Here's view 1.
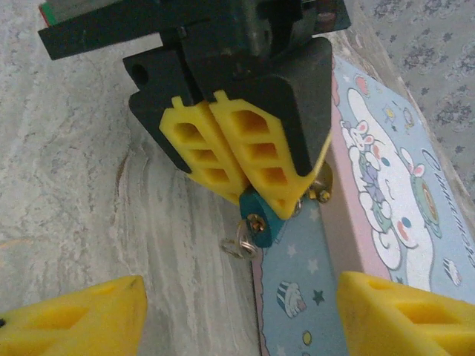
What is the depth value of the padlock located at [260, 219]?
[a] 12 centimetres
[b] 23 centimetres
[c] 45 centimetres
a
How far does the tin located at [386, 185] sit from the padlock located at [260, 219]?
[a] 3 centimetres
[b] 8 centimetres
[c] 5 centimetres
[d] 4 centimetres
b
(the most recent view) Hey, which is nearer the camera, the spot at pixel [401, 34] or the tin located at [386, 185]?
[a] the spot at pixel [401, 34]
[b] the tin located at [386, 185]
b
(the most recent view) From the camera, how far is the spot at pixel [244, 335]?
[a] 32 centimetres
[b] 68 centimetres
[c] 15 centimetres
c
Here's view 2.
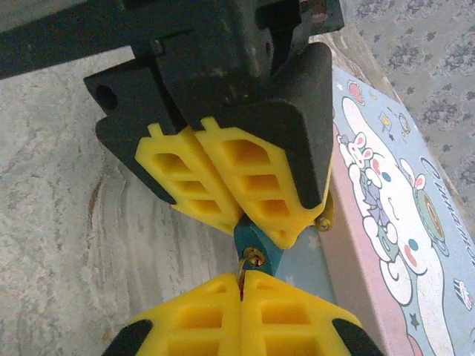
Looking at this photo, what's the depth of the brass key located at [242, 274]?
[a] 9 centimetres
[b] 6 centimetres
a
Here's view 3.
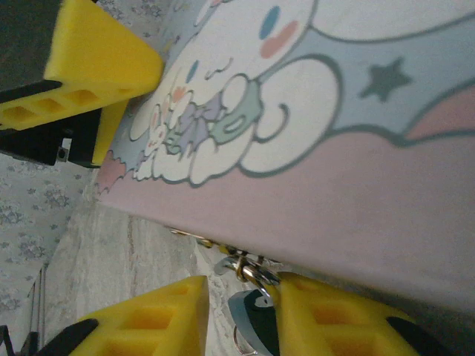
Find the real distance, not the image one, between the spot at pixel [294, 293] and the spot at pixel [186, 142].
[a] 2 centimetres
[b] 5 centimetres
b
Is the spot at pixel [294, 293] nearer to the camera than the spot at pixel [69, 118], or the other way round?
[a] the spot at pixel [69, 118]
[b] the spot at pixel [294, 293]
b
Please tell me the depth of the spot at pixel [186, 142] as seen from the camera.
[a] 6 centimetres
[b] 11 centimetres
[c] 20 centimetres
a
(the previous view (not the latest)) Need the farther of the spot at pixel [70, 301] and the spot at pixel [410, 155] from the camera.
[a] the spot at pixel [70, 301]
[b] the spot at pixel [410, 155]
b
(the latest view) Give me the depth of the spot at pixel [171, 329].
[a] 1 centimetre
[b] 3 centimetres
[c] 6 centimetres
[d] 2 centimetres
c
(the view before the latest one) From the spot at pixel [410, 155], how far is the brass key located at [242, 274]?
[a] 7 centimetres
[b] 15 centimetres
b
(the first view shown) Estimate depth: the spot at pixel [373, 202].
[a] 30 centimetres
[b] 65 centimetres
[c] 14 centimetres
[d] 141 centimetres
c
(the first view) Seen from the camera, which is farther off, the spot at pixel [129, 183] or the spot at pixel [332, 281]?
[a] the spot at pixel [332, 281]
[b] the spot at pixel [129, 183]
b
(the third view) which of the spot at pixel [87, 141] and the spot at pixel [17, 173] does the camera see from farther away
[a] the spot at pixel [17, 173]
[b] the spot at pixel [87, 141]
a
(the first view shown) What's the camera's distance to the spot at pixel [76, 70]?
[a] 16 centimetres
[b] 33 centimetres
a
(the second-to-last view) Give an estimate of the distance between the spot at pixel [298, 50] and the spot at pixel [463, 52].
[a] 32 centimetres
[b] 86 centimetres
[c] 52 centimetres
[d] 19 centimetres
c
